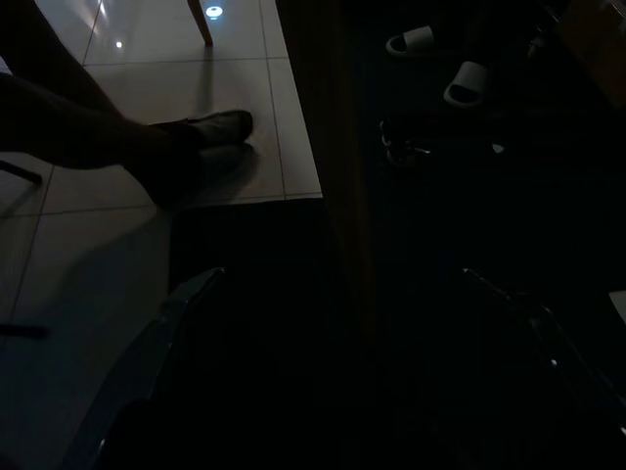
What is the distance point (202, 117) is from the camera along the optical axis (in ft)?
3.48

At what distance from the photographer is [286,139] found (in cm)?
114.6

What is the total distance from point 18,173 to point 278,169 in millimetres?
691

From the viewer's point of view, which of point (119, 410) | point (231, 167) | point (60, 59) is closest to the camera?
point (119, 410)

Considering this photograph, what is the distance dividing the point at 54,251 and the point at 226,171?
0.46 meters

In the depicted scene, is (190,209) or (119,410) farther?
(190,209)

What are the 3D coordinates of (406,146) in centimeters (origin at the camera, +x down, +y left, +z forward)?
(-25.9, -26.9, 111.6)

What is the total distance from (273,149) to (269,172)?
9.7 cm

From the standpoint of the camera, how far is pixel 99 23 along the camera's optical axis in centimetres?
147.1

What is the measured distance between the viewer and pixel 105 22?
4.846ft

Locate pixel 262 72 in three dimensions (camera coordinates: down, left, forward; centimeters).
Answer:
(-55.2, 16.5, 131.3)

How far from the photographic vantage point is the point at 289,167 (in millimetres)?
1077

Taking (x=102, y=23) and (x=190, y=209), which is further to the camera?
(x=102, y=23)

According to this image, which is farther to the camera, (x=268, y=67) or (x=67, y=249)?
(x=268, y=67)

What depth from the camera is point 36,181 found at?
104.0 centimetres

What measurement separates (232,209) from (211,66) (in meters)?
0.64

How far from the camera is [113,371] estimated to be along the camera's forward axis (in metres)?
0.08

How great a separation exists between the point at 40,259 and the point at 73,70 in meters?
0.44

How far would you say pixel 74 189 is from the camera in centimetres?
102.9

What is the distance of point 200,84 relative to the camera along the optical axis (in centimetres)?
128.1

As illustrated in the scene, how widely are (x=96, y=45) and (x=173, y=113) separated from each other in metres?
0.50

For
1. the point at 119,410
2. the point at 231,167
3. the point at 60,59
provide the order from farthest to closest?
1. the point at 231,167
2. the point at 60,59
3. the point at 119,410

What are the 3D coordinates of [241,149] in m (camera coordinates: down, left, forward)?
(-0.249, 0.199, 1.108)
